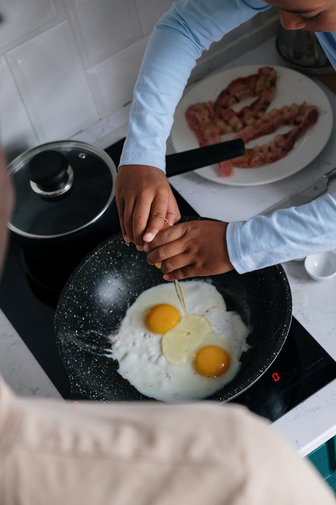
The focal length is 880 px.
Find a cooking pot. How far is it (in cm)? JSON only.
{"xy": [76, 202], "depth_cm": 115.6}
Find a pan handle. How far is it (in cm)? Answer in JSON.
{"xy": [191, 155], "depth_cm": 114.1}
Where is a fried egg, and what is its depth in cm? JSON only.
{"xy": [179, 343], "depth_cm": 108.7}
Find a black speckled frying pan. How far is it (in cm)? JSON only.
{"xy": [121, 290], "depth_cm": 115.1}
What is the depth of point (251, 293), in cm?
110.6
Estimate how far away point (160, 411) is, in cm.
63.7
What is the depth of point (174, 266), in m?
1.03
